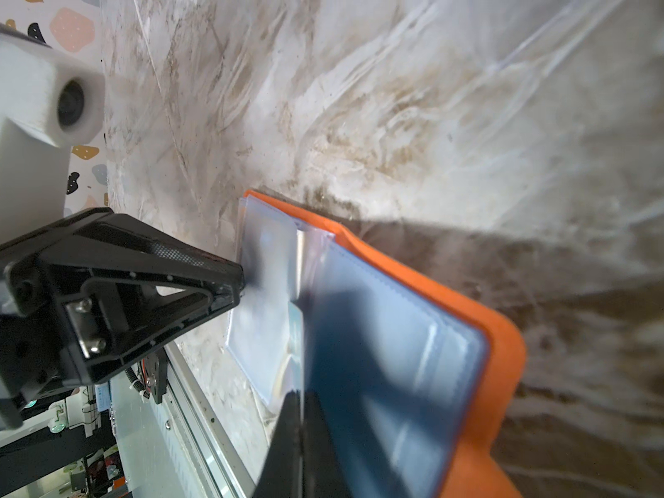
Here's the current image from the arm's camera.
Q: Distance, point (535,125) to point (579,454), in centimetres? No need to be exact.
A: It comes to 8 centimetres.
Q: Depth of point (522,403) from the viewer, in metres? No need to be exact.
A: About 0.08 metres from the camera.
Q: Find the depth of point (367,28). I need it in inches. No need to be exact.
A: Close to 4 inches.
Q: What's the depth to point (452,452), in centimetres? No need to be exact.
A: That's 7 centimetres.
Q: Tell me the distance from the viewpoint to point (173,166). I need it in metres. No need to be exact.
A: 0.24 metres from the camera.
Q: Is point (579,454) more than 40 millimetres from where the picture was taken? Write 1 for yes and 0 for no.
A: 1
